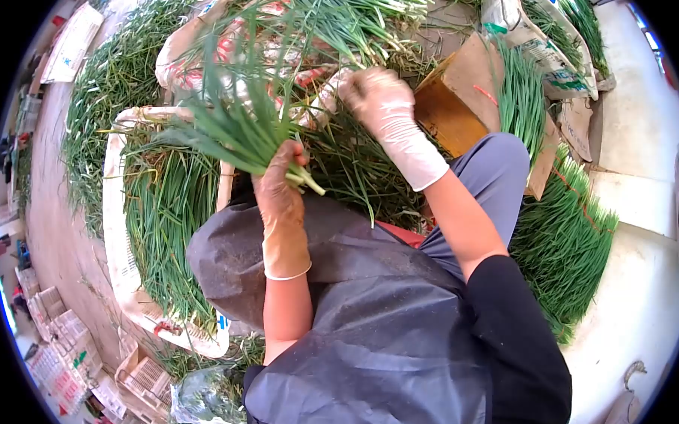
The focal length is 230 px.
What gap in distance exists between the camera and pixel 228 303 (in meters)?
0.33

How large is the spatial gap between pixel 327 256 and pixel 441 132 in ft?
1.99

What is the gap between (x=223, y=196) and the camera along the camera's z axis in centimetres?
43.8

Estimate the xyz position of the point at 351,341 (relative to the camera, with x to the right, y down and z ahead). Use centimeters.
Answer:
(1.3, 15.1, 23.8)

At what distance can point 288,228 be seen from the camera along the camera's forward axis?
298 millimetres

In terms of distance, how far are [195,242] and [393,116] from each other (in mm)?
372

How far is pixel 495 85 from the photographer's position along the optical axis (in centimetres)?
45.9

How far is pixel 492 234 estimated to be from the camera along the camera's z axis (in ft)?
0.96

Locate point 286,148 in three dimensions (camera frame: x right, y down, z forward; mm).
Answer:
(-69, -83, 284)

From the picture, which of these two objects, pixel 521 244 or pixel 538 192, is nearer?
pixel 538 192

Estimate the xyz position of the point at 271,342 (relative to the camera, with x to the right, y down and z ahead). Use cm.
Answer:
(-12.0, 22.7, 34.3)

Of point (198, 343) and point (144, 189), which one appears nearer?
point (144, 189)

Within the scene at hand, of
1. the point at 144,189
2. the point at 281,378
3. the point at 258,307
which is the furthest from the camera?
the point at 144,189

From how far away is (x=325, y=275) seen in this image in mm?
370

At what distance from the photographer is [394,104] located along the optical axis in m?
0.29

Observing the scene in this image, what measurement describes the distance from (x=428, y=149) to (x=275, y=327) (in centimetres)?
36.7

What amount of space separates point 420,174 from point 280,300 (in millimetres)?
279

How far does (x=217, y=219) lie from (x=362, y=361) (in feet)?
1.05

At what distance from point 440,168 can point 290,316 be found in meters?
0.32

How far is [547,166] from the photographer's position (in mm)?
507

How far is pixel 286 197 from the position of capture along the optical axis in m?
0.29

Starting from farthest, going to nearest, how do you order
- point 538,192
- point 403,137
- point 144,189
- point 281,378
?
point 538,192
point 144,189
point 403,137
point 281,378
